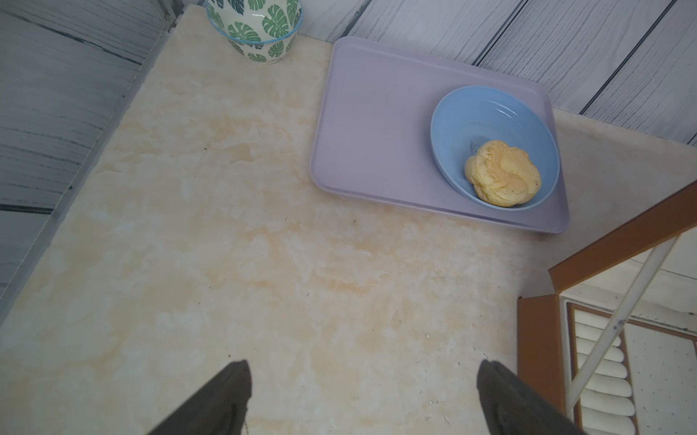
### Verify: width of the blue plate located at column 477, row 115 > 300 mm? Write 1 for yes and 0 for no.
0

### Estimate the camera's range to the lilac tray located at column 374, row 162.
about 339 mm

